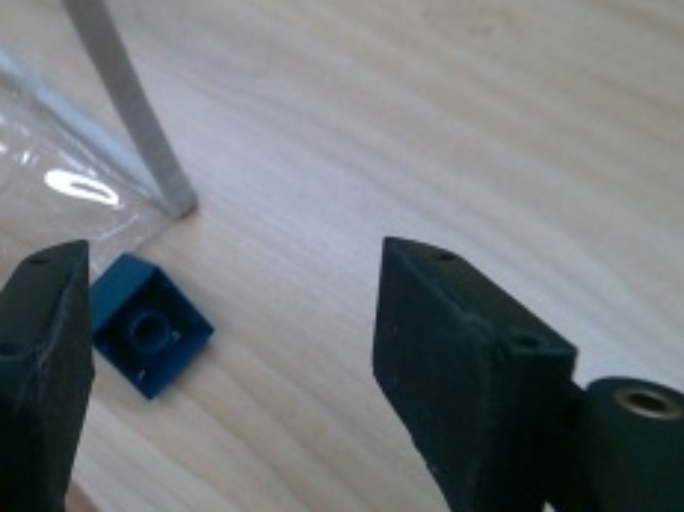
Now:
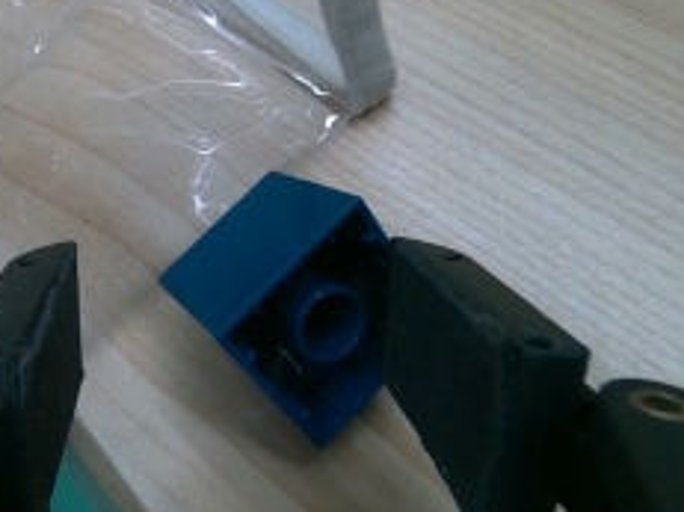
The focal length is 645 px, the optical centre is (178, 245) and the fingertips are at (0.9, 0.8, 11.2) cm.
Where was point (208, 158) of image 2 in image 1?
[97, 243]
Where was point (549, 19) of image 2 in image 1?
[285, 159]
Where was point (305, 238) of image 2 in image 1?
[130, 287]
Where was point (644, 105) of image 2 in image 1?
[329, 207]
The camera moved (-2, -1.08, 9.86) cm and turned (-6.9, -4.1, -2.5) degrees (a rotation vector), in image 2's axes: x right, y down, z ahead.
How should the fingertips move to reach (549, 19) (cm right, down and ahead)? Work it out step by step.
In image 1: (285, 159)
Lens distortion: small
With the camera's turn undone = (285, 159) rotated by (6.9, 4.1, 2.5) degrees = (342, 82)
Shift in x = 342 − 549 = -207 px
Pixels from centre = 342 − 178 = 164 px
Depth = (focal length × move right − pixels from centre × move ahead) ÷ shift = (645 × (-2) − 164 × 9.86) ÷ (-207) = (-1290 − 1617.04) ÷ (-207) = -2907.04 ÷ (-207) = 14.0 cm
Right of the camera = (x − centre x) × depth ÷ focal length = (549 − 178) × 14.0 ÷ 645 = 8.1 cm
Down from the camera = (y − centre y) × depth ÷ focal length = (19 − 245) × 14.0 ÷ 645 = -4.9 cm
From the fingertips = (right, down, depth) − fingertips = (8.1, -4.9, 14.0) − (0.9, 0.8, 11.2) = (7.2, -5.7, 2.8) cm
If I closed now, would that point be between the fingertips? no
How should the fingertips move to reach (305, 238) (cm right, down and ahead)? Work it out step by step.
In image 1: (130, 287)
Lens distortion: small
With the camera's turn undone = (130, 287) rotated by (6.9, 4.1, 2.5) degrees = (176, 208)
Shift in x = 176 − 305 = -129 px
Pixels from centre = 176 − 178 = -2 px
Depth = (focal length × move right − pixels from centre × move ahead) ÷ shift = (645 × (-2) − (-2) × 9.86) ÷ (-129) = (-1290 − (-19.72)) ÷ (-129) = -1270.28 ÷ (-129) = 9.8 cm
Right of the camera = (x − centre x) × depth ÷ focal length = (305 − 178) × 9.8 ÷ 645 = 1.9 cm
Down from the camera = (y − centre y) × depth ÷ focal length = (238 − 245) × 9.8 ÷ 645 = -0.1 cm
From the fingertips = (right, down, depth) − fingertips = (1.9, -0.1, 9.8) − (0.9, 0.8, 11.2) = (1.0, -0.9, -1.4) cm
If I closed now, would that point be between the fingertips? maybe
